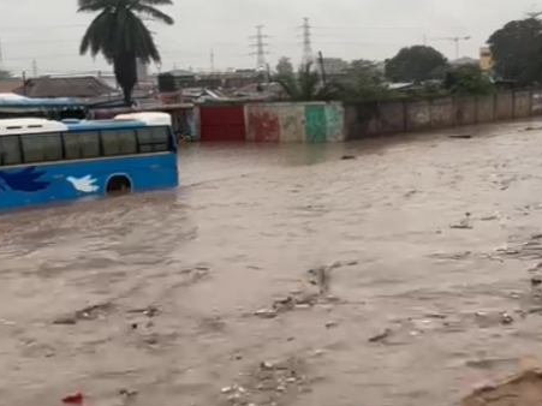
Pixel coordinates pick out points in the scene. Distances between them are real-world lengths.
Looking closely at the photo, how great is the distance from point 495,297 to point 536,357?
2.49 m

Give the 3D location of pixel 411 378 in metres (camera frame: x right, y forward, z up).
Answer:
(1.27, 7.67, -1.59)

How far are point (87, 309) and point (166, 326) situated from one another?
1.55 meters

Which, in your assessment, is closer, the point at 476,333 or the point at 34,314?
the point at 476,333

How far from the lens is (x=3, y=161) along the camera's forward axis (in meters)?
19.7

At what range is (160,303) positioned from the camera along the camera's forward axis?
11212 mm

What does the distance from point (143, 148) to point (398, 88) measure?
36.3m

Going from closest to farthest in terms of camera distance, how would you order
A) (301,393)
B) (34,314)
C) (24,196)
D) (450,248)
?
(301,393)
(34,314)
(450,248)
(24,196)

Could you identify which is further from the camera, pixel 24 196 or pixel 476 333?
pixel 24 196

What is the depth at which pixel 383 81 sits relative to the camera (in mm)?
46401

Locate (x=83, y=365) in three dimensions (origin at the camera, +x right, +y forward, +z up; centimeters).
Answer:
(-185, 870, -162)

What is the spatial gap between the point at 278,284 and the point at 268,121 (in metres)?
30.3

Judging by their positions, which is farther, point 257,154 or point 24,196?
point 257,154

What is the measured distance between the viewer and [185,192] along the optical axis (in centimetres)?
2332

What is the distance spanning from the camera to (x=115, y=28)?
51991 millimetres

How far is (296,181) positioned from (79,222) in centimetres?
808

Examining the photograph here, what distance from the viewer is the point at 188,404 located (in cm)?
742

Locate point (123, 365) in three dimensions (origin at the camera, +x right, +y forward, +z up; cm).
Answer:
(-145, 860, -161)

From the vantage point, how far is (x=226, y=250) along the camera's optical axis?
1477cm

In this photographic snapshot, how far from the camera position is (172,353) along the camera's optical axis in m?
8.90

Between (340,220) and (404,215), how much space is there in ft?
4.35

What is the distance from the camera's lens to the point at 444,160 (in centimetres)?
2938

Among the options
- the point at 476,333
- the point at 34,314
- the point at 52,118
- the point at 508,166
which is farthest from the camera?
the point at 52,118
